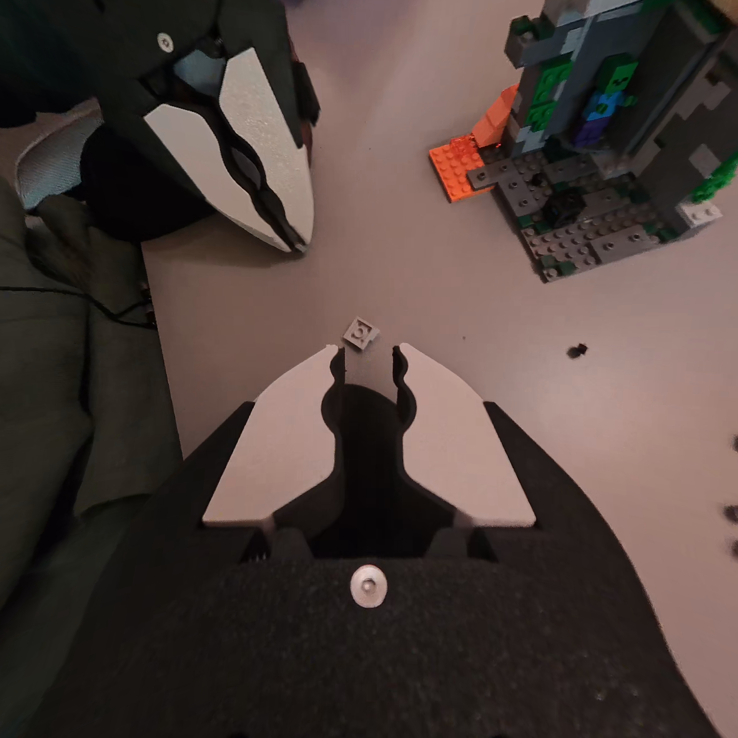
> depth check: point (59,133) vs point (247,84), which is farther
point (59,133)
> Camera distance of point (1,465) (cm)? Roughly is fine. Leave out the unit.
14
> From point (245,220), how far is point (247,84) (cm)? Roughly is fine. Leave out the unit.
6
